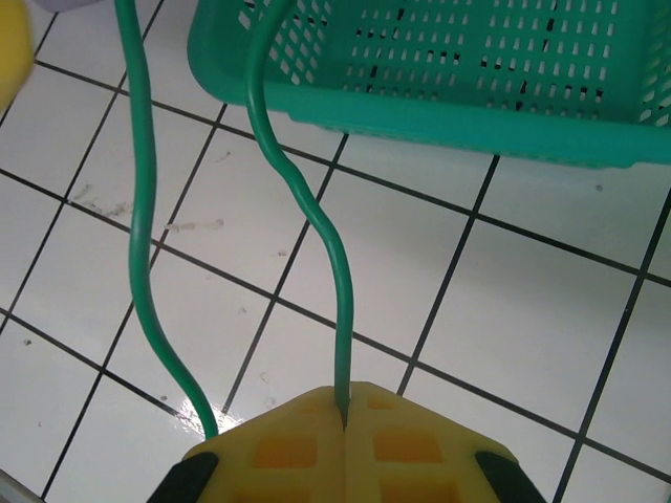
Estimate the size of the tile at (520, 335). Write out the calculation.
Physical size ≈ 9.4 cm
Edge pixels: (498, 395), (554, 248)
Size in pixels = √((554 - 498)² + (395 - 248)²) = 157 px
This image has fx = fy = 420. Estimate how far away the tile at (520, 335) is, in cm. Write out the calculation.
Distance = focal length × physical size / size in pixels = 420 × 9.4 / 157 = 25.1 cm
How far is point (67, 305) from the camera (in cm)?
31.5
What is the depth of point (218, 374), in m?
0.280
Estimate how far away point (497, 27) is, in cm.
27.5
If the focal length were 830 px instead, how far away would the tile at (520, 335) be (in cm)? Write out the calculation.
Distance = focal length × physical size / size in pixels = 830 × 9.4 / 157 = 49.7 cm
